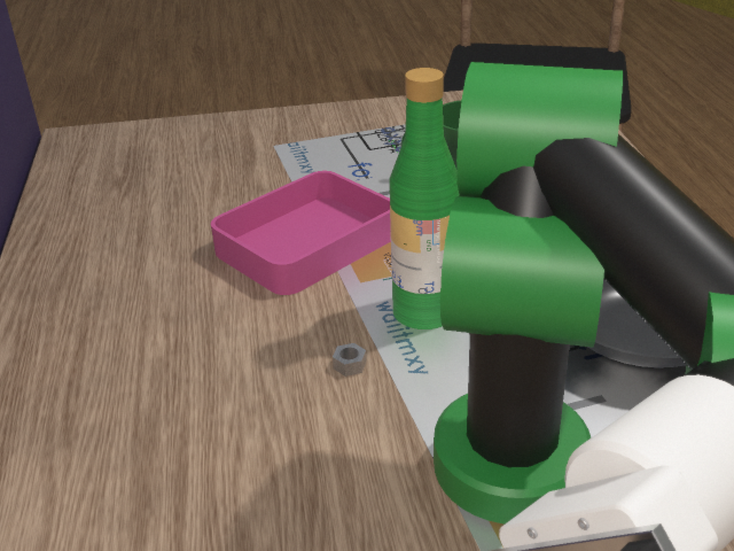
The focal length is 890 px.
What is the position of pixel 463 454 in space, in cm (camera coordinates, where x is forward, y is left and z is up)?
(62.9, -6.9, -12.7)

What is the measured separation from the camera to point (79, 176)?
3.554 feet

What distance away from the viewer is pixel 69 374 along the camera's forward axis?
775mm

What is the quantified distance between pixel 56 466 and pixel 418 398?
28.6 centimetres

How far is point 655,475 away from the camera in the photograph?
1.132ft

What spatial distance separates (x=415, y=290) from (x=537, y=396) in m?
0.225

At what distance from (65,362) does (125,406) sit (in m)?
0.090

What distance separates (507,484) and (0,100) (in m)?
0.763

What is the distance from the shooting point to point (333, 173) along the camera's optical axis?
0.988 meters

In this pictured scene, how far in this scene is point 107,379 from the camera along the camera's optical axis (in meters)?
0.768

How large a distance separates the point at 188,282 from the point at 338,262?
150 millimetres

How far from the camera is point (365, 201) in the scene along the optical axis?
37.97 inches

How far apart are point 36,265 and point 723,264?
2.288 feet

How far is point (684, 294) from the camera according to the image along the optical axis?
0.468m

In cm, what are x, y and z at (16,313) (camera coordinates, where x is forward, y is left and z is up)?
(85.2, 33.2, -3.6)

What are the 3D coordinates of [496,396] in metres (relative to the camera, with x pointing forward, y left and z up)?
(0.586, -0.086, -0.080)

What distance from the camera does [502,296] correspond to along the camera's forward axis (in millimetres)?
527

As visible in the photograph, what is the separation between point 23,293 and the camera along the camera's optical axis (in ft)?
2.889
